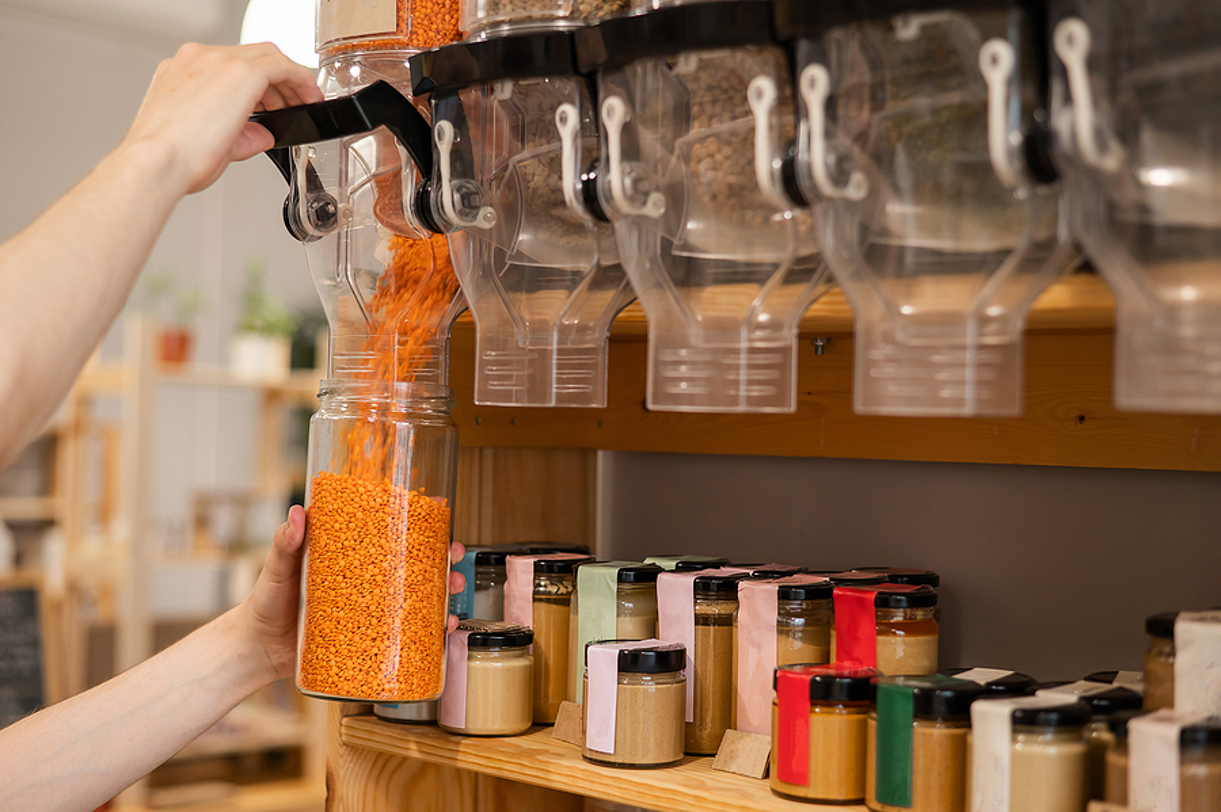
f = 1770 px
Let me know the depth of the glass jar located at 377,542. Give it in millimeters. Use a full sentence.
The camera sees the glass jar located at 377,542 at a depth of 1169 mm.
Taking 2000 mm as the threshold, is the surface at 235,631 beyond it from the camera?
no
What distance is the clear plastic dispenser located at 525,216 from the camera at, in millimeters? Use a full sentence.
The camera sees the clear plastic dispenser located at 525,216 at a depth of 1113 mm.
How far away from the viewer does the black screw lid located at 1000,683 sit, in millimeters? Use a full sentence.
The camera is separated from the black screw lid located at 1000,683 by 1059 mm.
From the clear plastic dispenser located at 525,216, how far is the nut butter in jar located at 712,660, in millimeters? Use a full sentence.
The 3D distance between the clear plastic dispenser located at 525,216 and the nut butter in jar located at 712,660 comes to 331 mm.
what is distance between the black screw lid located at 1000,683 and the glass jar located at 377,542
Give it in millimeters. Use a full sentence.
The segment joining the black screw lid located at 1000,683 and the glass jar located at 377,542 has a length of 410 mm.
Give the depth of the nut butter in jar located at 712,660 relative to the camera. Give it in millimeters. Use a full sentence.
The nut butter in jar located at 712,660 has a depth from the camera of 1204 mm.
